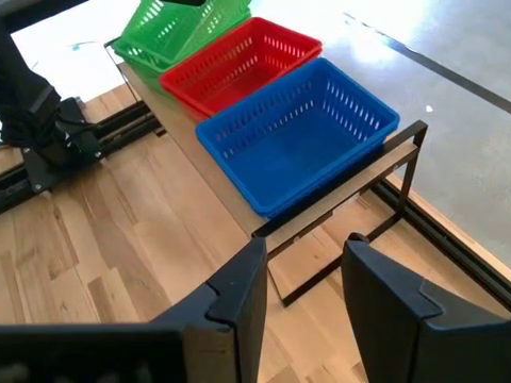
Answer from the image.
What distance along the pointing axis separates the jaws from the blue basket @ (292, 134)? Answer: roughly 29.4cm
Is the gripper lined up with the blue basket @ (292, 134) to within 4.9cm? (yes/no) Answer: yes
